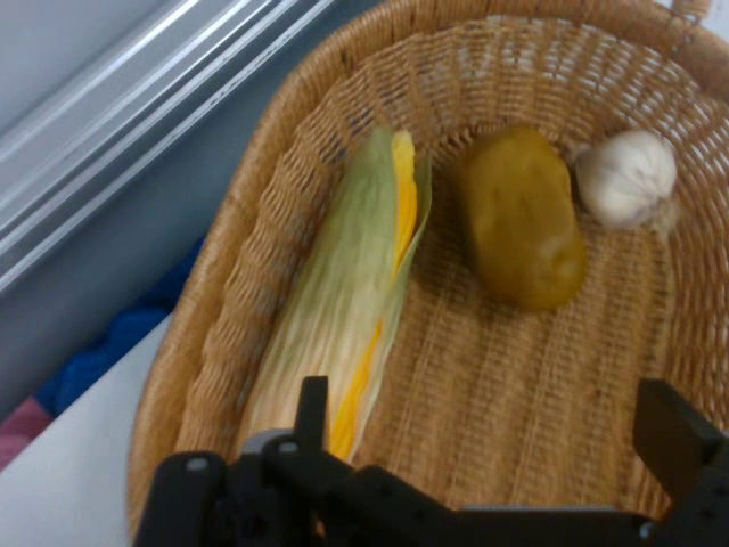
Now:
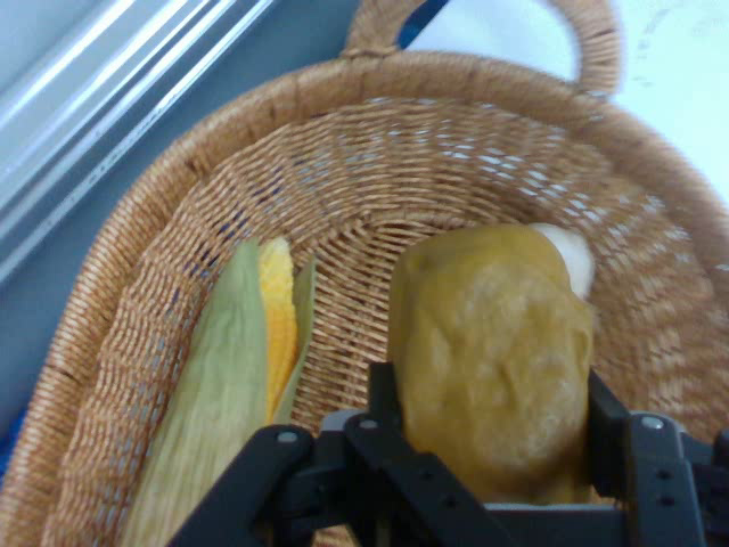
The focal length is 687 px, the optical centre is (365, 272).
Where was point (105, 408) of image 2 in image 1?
[256, 252]
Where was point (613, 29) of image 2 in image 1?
out of view
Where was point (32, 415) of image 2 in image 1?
[214, 232]
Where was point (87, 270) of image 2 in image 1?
[261, 127]
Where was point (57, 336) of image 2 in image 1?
[237, 174]
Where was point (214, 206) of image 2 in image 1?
[351, 100]
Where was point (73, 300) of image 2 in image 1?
[250, 148]
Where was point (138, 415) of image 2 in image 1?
[276, 268]
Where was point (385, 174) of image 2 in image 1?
[493, 90]
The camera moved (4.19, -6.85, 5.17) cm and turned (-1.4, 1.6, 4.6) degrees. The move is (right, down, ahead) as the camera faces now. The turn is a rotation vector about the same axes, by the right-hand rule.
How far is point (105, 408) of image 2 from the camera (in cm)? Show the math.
Same point in image 1: (256, 252)
Lens distortion: small
Corrected for the turn = (256, 252) rotated by (1.4, -1.6, -4.6) degrees = (234, 245)
Disparity in y = 245 − 408 = -163 px
Pixels from centre = 245 − 272 = -27 px
Depth = (focal length × move down − pixels from centre × move ahead) / disparity = (687 × (-6.85) − (-27) × 5.17) / (-163) = (-4705.95 − (-139.59)) / (-163) = -4566.36 / (-163) = 28.0 cm
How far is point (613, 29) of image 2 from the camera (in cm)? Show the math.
Same point in image 1: out of view, so can't triangulate
Estimated depth ≈ 27.7 cm
